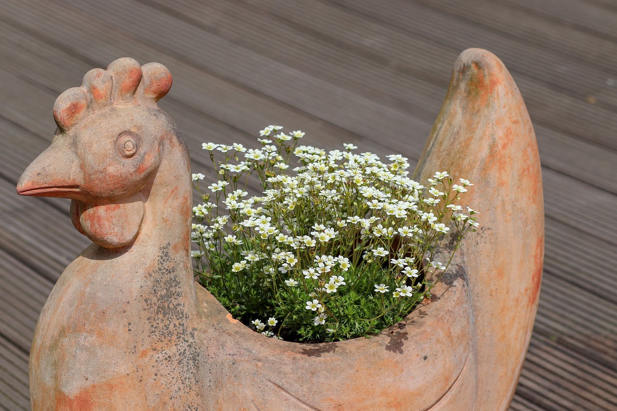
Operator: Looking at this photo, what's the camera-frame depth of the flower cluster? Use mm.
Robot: Approximately 744 mm.
